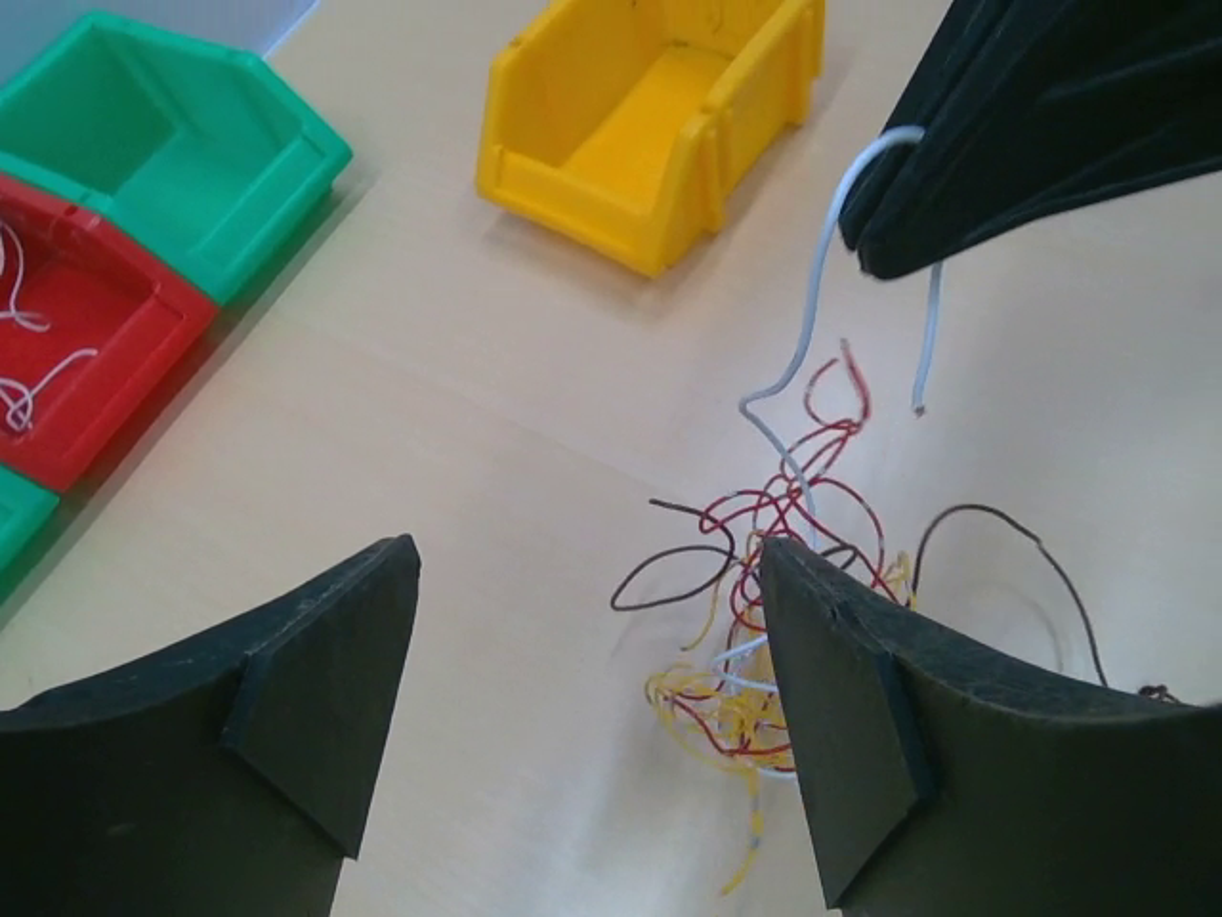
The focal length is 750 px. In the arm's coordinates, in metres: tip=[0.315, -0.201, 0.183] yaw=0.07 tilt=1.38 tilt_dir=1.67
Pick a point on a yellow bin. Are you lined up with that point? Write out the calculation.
Yellow bin: at (631, 113)
Spot straight below the gripper: (679, 708)
Gap right in the picture ≈ -0.010 m
Gap up in the picture ≈ 0.342 m
Picture right, in the arm's axes = (cos(yaw), sin(yaw)) = (cos(0.07), sin(0.07)) = (0.998, 0.070)
Picture up, in the arm's axes = (-sin(yaw), cos(yaw)) = (-0.070, 0.998)
Move = gap right × picture right + gap up × picture up = -0.010 × (0.998, 0.070) + 0.342 × (-0.070, 0.998) = (-0.034, 0.341) m
Goal = tip + move = (0.315, -0.201) + (-0.034, 0.341) = (0.281, 0.140) m
Distance to move = √((-0.034)² + 0.341²) = 0.343 m
Lined up (within 0.02 m)? 0.343 ≥ 0.02, so no
